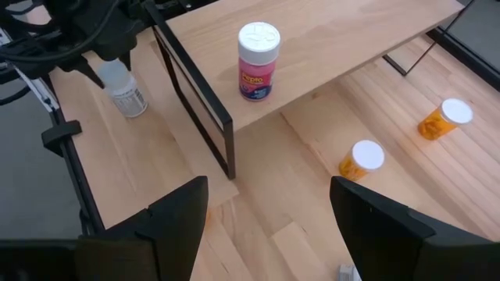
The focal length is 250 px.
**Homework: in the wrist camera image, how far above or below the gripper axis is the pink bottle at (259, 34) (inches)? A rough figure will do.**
up by 3

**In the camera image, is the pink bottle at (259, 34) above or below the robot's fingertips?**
Above.

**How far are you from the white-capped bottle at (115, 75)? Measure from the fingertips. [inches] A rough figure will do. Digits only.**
14

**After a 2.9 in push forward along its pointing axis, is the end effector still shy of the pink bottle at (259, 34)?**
Yes.

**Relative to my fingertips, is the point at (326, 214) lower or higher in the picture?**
Lower.

